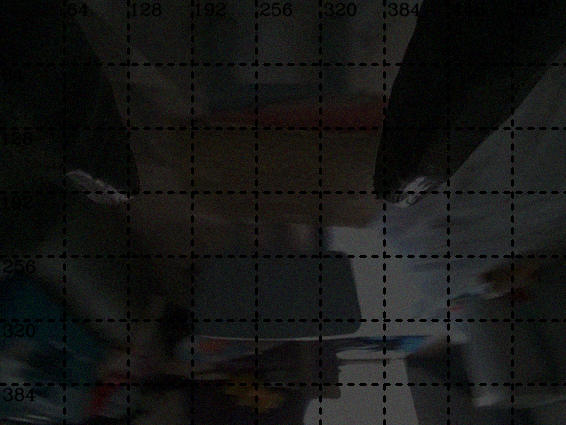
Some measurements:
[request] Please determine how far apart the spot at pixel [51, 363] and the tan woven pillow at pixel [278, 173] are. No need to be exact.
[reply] Taking depth into account, the spot at pixel [51, 363] and the tan woven pillow at pixel [278, 173] are 846 millimetres apart.
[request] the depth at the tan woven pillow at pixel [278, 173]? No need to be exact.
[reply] The range from the camera to the tan woven pillow at pixel [278, 173] is 682 millimetres.
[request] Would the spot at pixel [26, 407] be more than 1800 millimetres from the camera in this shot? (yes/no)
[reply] No
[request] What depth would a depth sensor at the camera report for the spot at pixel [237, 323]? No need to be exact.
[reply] The spot at pixel [237, 323] sits 761 millimetres from the camera.
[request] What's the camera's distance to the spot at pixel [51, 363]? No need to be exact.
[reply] The distance between the camera and the spot at pixel [51, 363] comes out to 995 millimetres.
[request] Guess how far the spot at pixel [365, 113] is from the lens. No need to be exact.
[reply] The spot at pixel [365, 113] sits 635 millimetres from the camera.
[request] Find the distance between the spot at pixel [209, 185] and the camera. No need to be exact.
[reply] The spot at pixel [209, 185] lies at roughly 727 millimetres from the camera.
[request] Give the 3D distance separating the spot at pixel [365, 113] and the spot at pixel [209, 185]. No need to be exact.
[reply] Straight-line distance, the spot at pixel [365, 113] to the spot at pixel [209, 185]: 326 millimetres.
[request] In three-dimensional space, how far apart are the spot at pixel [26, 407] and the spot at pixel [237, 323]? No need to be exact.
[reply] In the real scene, the spot at pixel [26, 407] and the spot at pixel [237, 323] are separated by 647 millimetres, point to point.
